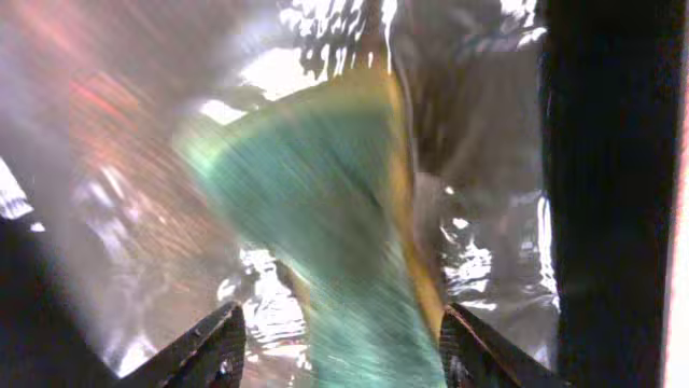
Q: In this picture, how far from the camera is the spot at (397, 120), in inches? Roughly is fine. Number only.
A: 4
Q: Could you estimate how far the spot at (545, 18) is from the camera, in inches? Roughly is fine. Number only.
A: 3
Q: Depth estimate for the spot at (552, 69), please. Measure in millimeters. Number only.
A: 92
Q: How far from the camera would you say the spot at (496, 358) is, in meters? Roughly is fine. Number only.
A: 0.06
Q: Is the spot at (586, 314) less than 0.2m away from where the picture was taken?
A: yep
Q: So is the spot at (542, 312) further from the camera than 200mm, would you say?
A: nope
